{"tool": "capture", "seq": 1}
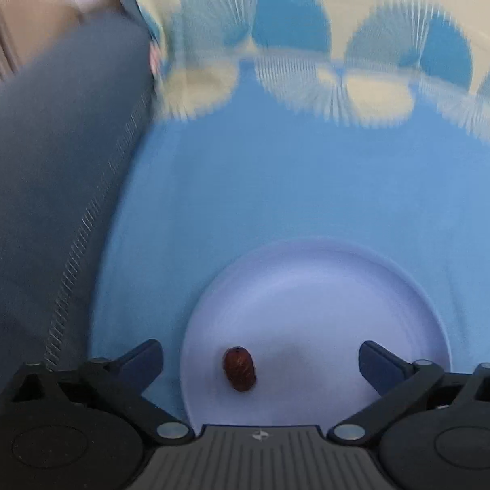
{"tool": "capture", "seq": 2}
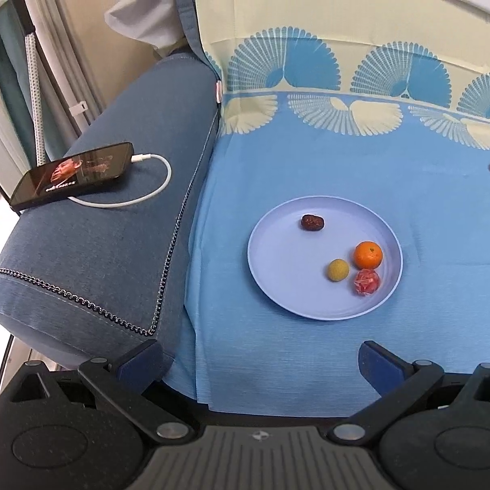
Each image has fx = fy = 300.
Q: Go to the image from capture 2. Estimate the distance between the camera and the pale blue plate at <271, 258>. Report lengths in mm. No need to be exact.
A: 394 mm
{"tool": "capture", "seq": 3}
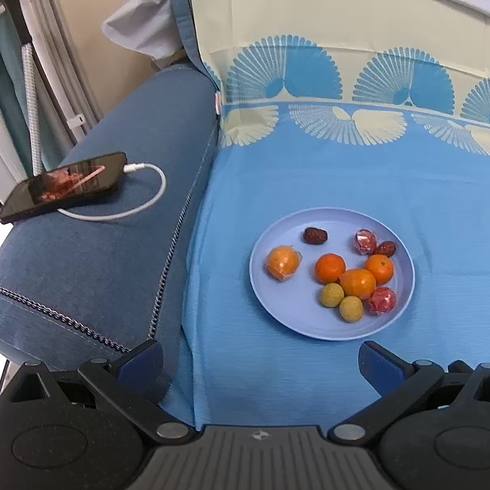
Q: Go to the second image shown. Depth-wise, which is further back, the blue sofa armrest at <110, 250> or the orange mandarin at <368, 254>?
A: the orange mandarin
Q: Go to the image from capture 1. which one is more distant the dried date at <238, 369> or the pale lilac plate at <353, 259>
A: the pale lilac plate
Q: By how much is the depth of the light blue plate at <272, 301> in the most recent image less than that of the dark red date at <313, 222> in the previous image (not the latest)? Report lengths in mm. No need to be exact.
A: 65 mm
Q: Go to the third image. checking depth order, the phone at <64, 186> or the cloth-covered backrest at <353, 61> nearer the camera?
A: the phone
